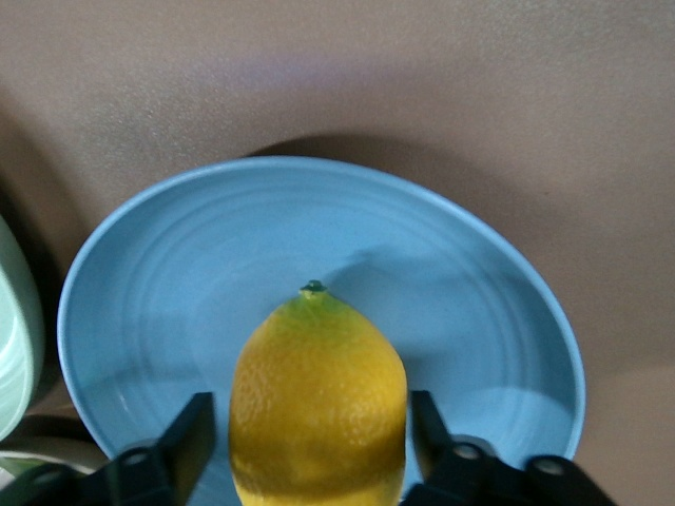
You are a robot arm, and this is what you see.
Estimate how far from the lens the spot at pixel (478, 53) is. -> Approx. 12.6 cm.
How much distance separates the camera from the blue plate at pixel (190, 274)? -> Approx. 16.0 cm.
What's the depth to the lemon at pixel (316, 389)? -> Approx. 11.4 cm.
Camera distance of the spot at pixel (620, 465)? -> Approx. 18.5 cm.
Can you see whether the spot at pixel (364, 484) or the spot at pixel (52, 116) is farther from the camera? -> The spot at pixel (52, 116).
